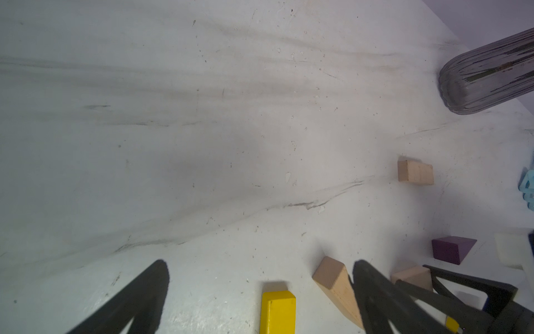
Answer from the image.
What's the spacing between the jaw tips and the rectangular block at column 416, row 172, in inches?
10.9 in
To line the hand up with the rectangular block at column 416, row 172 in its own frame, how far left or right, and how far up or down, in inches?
8.5 in to the right / 1.6 in down
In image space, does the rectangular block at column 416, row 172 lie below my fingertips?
no
